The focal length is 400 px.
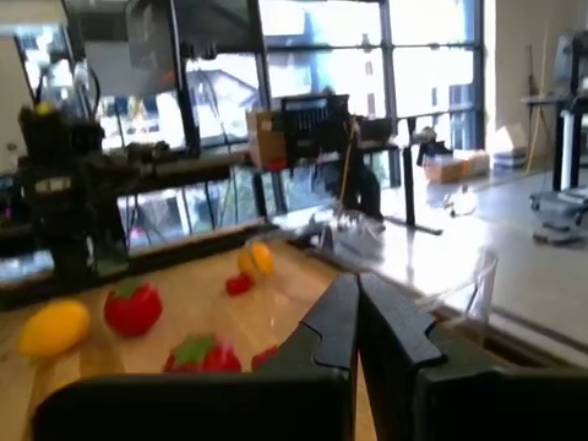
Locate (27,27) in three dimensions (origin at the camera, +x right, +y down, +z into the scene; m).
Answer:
(-1.878, -1.364, 2.962)

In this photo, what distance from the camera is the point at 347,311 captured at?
0.079m

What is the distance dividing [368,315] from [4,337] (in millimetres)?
649

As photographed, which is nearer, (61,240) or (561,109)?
(61,240)

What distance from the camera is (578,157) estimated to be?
353.7 centimetres

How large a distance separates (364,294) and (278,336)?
405 millimetres

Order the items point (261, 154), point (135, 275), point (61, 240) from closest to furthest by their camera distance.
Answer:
1. point (61, 240)
2. point (135, 275)
3. point (261, 154)

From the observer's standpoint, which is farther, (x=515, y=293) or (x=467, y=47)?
(x=467, y=47)

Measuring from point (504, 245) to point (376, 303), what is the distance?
3157 millimetres

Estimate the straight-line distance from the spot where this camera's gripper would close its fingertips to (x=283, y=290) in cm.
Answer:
49.4

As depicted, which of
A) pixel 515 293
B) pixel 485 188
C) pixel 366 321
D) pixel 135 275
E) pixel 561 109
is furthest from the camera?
pixel 485 188

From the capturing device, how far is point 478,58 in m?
5.094

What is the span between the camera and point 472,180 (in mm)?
4815

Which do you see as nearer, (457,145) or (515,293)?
(515,293)

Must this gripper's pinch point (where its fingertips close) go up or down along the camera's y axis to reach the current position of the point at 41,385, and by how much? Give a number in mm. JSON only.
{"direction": "down", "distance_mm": 158}

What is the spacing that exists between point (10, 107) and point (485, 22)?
5.164m

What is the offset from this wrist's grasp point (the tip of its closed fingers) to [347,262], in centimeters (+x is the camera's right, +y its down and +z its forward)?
(6.6, 4.8, 52.0)

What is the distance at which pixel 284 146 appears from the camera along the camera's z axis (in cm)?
255.4

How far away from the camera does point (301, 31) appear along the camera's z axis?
163.32 inches

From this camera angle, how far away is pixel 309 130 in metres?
2.605

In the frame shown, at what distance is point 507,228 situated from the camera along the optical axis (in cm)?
316.1

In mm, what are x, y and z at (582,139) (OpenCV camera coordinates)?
(2938, -830, 3807)

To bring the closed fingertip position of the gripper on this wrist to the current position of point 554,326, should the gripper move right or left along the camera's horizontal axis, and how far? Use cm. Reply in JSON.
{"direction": "right", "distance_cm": 122.5}

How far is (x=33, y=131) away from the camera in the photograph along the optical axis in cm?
58.0

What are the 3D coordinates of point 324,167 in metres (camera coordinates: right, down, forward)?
(0.249, -0.427, 3.212)

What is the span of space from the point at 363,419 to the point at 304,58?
169.69 inches

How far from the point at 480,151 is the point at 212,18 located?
3.613 meters
